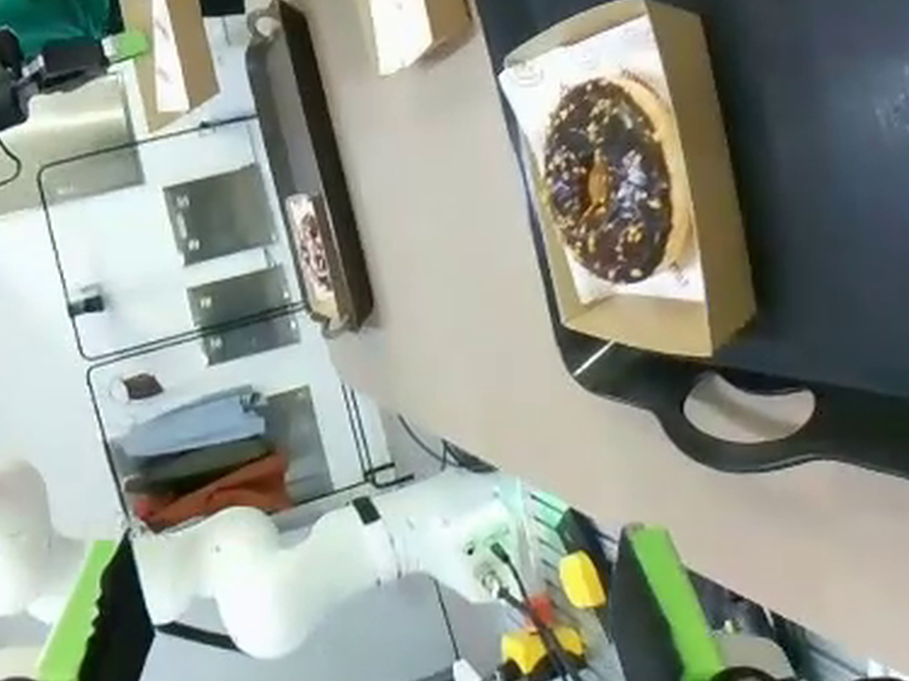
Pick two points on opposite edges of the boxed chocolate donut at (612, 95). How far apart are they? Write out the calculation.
Real size ≈ 14.7 cm
Edge pixels: (589, 10), (677, 353)
Apparent size = sqrt((677 - 589)^2 + (353 - 10)^2) = 354 px
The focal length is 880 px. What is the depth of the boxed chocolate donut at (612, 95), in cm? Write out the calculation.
Distance = focal length * real size / apparent size = 880 * 14.7 / 354 = 36.5 cm
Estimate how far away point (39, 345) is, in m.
4.314
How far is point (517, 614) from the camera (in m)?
1.054
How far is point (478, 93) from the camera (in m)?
0.552
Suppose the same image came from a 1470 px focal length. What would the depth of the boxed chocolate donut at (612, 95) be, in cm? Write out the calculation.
Distance = focal length * real size / apparent size = 1470 * 14.7 / 354 = 61.0 cm
